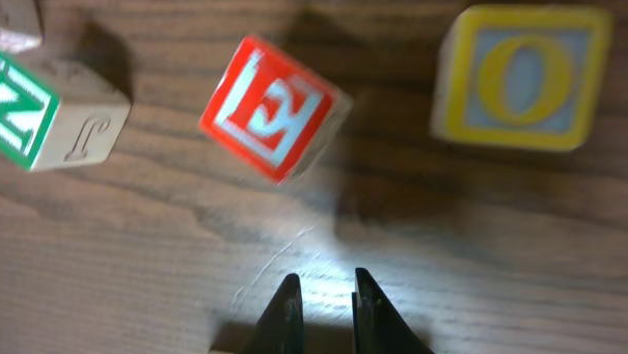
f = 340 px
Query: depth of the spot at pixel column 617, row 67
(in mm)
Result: About 95 mm
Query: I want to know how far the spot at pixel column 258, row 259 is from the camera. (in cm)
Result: About 13.0 cm
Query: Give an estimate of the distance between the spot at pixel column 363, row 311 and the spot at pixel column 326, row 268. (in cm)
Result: About 5.2 cm
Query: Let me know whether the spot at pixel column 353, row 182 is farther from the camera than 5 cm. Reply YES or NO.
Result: YES
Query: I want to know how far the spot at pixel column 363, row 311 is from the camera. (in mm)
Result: About 72 mm
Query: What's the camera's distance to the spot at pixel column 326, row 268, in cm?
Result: About 12.4 cm
